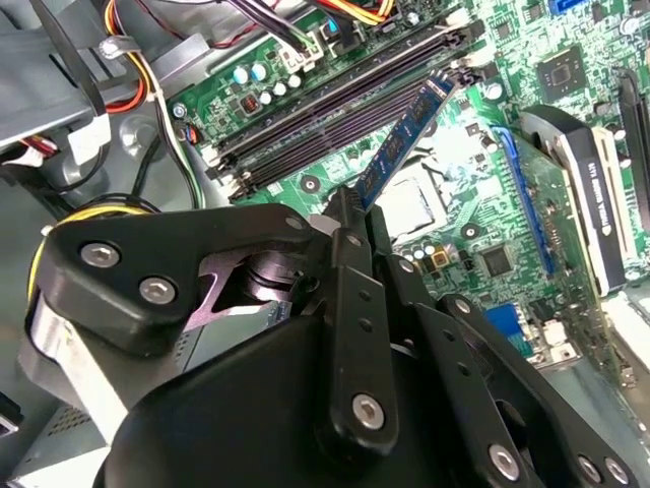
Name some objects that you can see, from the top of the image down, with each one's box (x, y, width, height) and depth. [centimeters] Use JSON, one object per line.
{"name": "green motherboard", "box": [170, 0, 480, 382], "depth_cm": 25.5}
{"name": "yellow black cable", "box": [27, 204, 124, 98], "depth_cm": 20.4}

